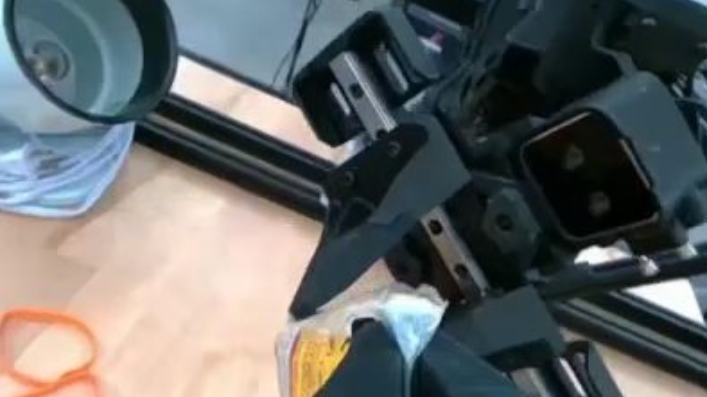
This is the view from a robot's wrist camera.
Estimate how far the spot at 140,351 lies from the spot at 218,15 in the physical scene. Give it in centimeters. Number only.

262.0

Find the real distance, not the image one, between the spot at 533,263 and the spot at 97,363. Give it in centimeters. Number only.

28.1

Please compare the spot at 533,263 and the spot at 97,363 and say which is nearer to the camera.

spot at 533,263

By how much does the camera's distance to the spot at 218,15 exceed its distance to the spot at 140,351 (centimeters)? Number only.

239.1

